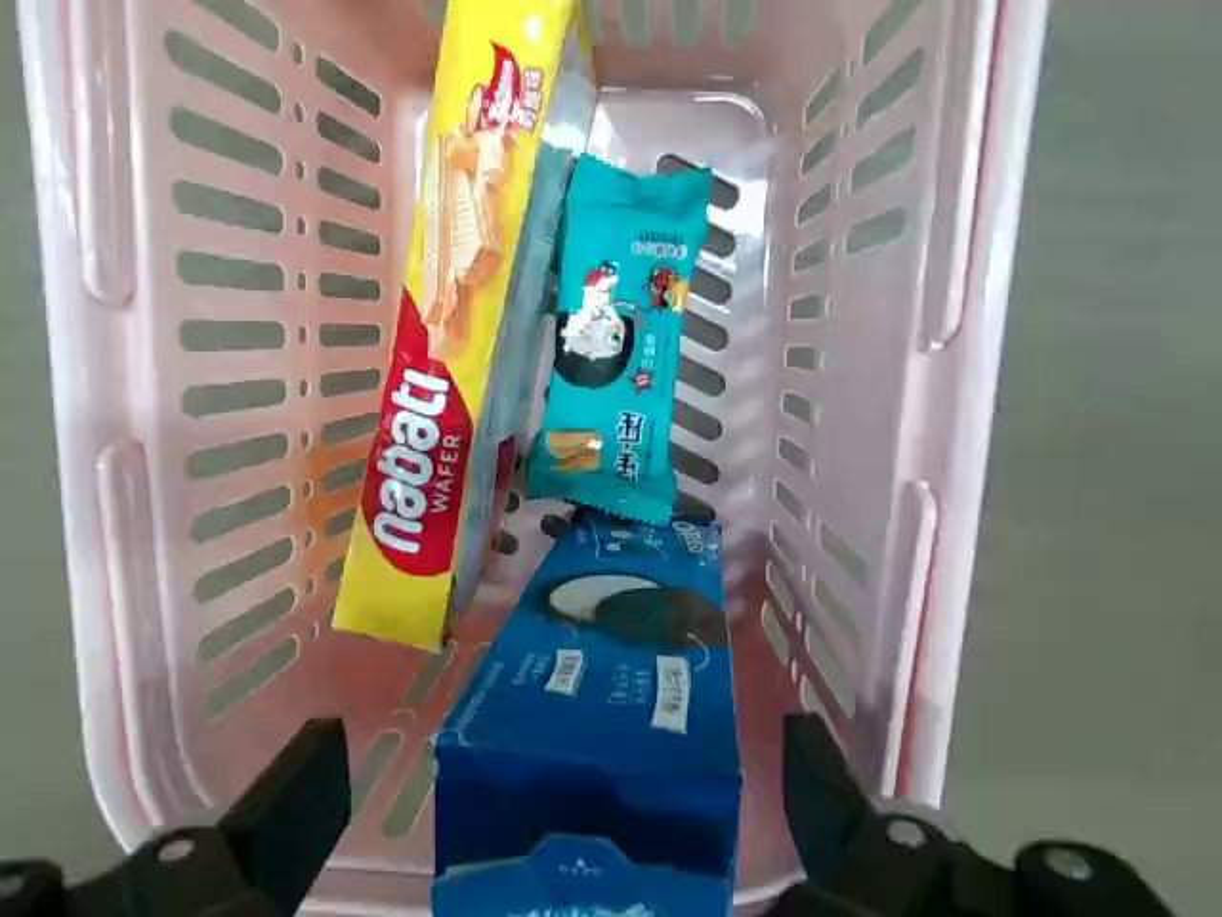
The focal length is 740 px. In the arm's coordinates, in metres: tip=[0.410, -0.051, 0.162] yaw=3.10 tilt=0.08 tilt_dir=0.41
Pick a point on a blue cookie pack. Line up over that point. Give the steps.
Blue cookie pack: at (592, 736)
Spot straight below the gripper: (573, 720)
Gap right in the image ~ 0.006 m
Gap up in the image ~ 0.004 m
Image right, in the arm's axes = (cos(yaw), sin(yaw)) = (cos(3.10), sin(3.10)) = (-0.999, 0.042)
Image up, in the arm's axes = (-sin(yaw), cos(yaw)) = (-0.042, -0.999)
Move = gap right * image right + gap up * image up = 0.006 * (-0.999, 0.042) + 0.004 * (-0.042, -0.999) = (-0.006, -0.004) m
Target = tip + move = (0.410, -0.051) + (-0.006, -0.004) = (0.404, -0.055) m
Distance to move = sqrt((-0.006)**2 + (-0.004)**2) = 0.007 m
Already lined up (within 0.02 m)? 0.007 < 0.02, so yes
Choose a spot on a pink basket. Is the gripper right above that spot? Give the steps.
Pink basket: at (86, 383)
Spot straight below the gripper: (573, 720)
Gap right in the image ~ -0.106 m
Gap up in the image ~ 0.072 m
Image right, in the arm's axes = (cos(yaw), sin(yaw)) = (cos(3.10), sin(3.10)) = (-0.999, 0.042)
Image up, in the arm's axes = (-sin(yaw), cos(yaw)) = (-0.042, -0.999)
Move = gap right * image right + gap up * image up = -0.106 * (-0.999, 0.042) + 0.072 * (-0.042, -0.999) = (0.103, -0.076) m
Target = tip + move = (0.410, -0.051) + (0.103, -0.076) = (0.513, -0.127) m
Distance to move = sqrt(0.103**2 + (-0.076)**2) = 0.128 m
Lined up (within 0.02 m)? 0.128 >= 0.02, so no
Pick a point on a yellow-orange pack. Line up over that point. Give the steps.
Yellow-orange pack: at (449, 363)
Spot straight below the gripper: (573, 720)
Gap right in the image ~ -0.041 m
Gap up in the image ~ 0.074 m
Image right, in the arm's axes = (cos(yaw), sin(yaw)) = (cos(3.10), sin(3.10)) = (-0.999, 0.042)
Image up, in the arm's axes = (-sin(yaw), cos(yaw)) = (-0.042, -0.999)
Move = gap right * image right + gap up * image up = -0.041 * (-0.999, 0.042) + 0.074 * (-0.042, -0.999) = (0.038, -0.076) m
Target = tip + move = (0.410, -0.051) + (0.038, -0.076) = (0.448, -0.127) m
Distance to move = sqrt(0.038**2 + (-0.076)**2) = 0.085 m
Already lined up (within 0.02 m)? 0.085 >= 0.02, so no
